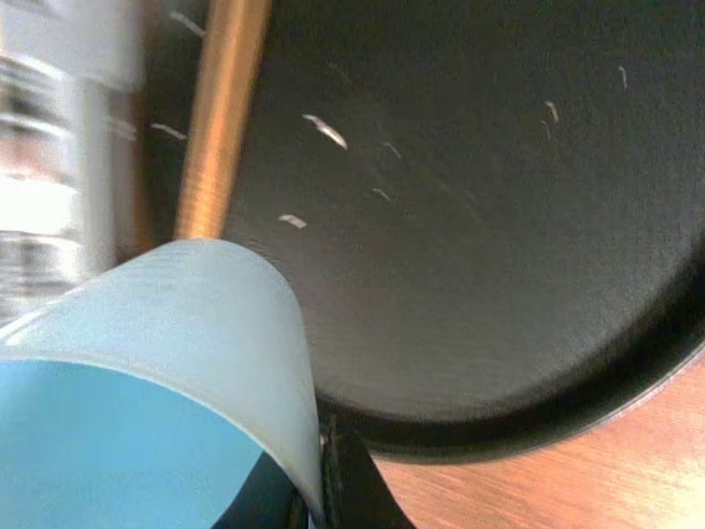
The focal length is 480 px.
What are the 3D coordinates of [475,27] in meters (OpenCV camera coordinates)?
(0.059, -0.116, 0.237)

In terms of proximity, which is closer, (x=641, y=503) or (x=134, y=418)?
(x=134, y=418)

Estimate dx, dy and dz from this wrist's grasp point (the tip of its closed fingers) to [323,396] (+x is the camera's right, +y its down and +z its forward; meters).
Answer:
(-0.011, 0.051, 0.215)

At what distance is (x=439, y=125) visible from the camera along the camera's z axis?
9.88 inches

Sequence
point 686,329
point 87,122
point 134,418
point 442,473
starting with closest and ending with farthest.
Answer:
1. point 134,418
2. point 686,329
3. point 442,473
4. point 87,122

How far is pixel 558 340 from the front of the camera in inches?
9.31

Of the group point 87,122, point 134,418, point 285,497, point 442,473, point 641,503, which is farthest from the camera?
point 87,122

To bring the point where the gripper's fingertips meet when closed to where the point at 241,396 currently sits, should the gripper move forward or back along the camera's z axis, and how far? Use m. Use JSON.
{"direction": "back", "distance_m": 0.031}

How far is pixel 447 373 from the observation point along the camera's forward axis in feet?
0.874

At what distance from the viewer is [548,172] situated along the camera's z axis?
22.9 cm

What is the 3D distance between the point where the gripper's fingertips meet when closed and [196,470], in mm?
34

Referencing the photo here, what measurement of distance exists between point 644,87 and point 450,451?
0.636ft

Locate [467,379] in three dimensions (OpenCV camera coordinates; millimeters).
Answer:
(61, 62, 261)

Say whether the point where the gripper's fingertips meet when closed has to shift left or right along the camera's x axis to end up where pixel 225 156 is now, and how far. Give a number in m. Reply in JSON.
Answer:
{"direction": "left", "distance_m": 0.079}

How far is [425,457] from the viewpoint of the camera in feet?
0.870

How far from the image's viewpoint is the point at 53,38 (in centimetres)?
30.4

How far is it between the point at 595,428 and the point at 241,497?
0.205 meters

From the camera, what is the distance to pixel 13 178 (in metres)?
0.296

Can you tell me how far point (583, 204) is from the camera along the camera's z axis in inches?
8.82

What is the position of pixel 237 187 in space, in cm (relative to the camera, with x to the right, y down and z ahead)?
(-8.0, -5.3, 32.3)

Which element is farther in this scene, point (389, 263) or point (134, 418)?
point (389, 263)

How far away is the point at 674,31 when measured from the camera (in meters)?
0.200

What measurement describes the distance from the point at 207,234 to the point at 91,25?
171 mm

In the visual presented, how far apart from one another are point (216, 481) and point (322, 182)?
209 millimetres

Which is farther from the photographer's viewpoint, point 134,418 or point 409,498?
point 409,498

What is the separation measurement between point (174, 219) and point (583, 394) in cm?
28.9

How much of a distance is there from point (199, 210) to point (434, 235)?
6.80 inches
